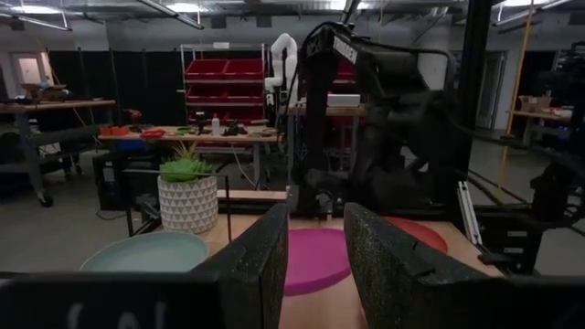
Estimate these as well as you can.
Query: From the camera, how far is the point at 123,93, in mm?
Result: It's 4051mm away.
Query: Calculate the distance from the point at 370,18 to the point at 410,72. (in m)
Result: 4.927m
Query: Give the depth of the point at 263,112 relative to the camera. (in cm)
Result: It's roughly 356.2cm from the lens.
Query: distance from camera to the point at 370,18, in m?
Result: I'd say 4.664m.
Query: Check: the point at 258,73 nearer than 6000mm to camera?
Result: Yes
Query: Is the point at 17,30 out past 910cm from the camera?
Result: No
